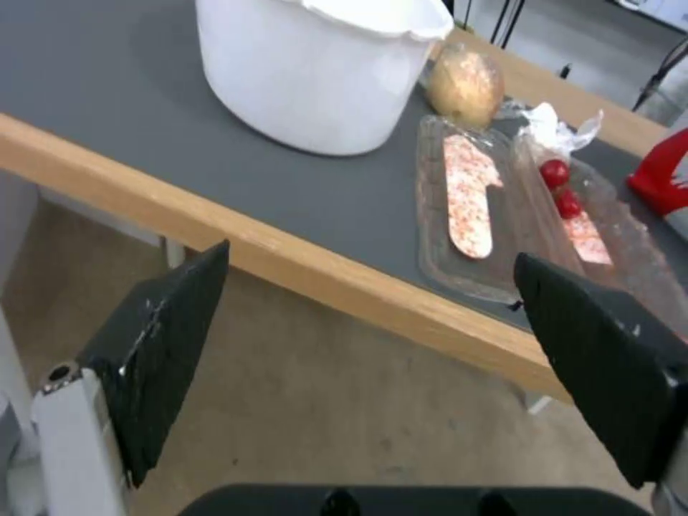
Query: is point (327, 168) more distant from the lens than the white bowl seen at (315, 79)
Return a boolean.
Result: true
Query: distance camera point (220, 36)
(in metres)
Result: about 0.257 m
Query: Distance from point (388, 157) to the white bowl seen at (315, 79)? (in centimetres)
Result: about 10.8 cm
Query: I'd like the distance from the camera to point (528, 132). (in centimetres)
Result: about 41.7 cm
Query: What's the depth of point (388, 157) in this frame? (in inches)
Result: about 12.9 in
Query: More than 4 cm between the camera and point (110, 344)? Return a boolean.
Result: true
